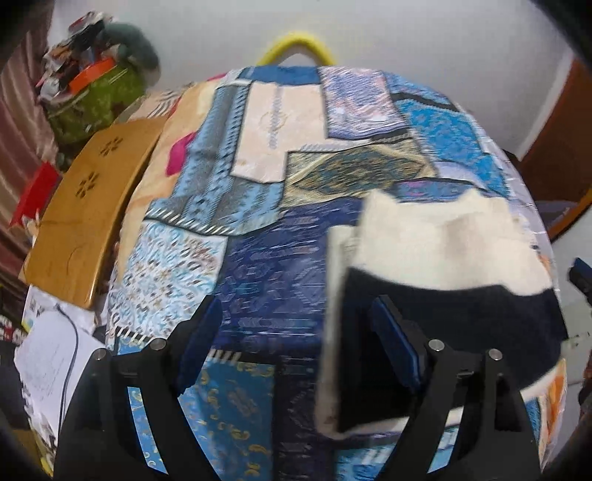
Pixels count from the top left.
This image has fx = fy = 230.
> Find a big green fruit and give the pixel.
I can't see the big green fruit here.
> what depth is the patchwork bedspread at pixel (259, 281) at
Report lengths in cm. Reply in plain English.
The patchwork bedspread at pixel (259, 281) sits about 20.7 centimeters away.
